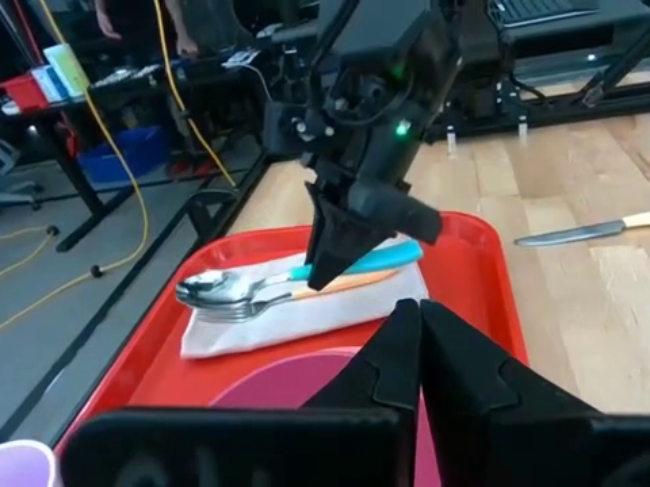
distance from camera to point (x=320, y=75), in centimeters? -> 28.3 cm.
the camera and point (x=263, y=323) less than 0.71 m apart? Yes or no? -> Yes.
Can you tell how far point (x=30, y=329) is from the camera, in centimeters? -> 195.5 cm.
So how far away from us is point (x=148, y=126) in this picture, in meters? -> 3.294 m.
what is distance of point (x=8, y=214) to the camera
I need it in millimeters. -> 3090 mm.
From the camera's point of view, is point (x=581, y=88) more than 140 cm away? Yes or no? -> No.
